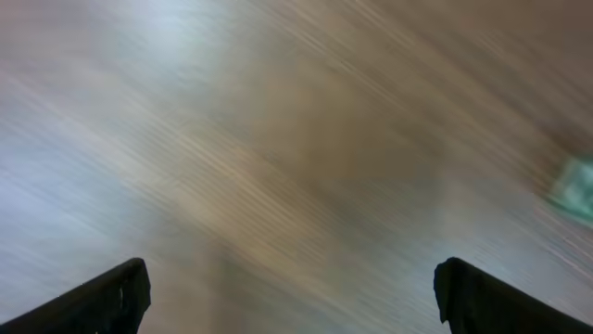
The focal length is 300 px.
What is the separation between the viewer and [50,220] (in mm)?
146

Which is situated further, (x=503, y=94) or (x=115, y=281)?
(x=503, y=94)

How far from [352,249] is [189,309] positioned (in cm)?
9.4

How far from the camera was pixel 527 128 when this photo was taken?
0.159 m

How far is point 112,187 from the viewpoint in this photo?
0.477 ft

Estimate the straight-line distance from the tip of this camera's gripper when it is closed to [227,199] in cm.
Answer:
6.8

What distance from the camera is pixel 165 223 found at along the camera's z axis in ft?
0.495

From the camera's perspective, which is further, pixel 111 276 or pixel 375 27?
pixel 375 27

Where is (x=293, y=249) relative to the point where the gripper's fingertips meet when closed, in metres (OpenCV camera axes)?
(-0.001, 0.009, 0.064)

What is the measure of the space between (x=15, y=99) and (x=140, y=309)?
0.117 meters

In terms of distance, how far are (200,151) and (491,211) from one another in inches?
6.27

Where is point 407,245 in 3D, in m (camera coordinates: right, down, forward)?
(0.060, 0.043, 0.165)

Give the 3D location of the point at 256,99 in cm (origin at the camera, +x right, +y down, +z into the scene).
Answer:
(-2.0, -3.2, 14.4)

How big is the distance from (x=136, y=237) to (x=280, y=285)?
78mm

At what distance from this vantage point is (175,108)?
141 mm

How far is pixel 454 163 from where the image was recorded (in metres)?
0.159

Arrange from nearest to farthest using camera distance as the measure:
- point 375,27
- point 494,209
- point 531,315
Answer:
point 531,315
point 375,27
point 494,209

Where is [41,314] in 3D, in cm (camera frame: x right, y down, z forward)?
(-5.2, 3.0, 6.0)

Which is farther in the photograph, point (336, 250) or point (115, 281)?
point (336, 250)

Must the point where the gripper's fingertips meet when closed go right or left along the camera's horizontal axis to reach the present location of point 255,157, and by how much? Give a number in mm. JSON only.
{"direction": "left", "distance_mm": 20}

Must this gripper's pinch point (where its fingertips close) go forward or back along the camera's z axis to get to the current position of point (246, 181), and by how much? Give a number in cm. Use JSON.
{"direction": "forward", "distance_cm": 5.6}

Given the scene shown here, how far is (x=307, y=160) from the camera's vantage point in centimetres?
15.1

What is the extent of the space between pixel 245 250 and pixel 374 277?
0.074 m

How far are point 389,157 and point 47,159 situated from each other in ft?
0.545

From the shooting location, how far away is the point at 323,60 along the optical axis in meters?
0.143

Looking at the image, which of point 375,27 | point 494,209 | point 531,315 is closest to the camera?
point 531,315

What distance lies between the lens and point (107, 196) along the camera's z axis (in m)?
0.146
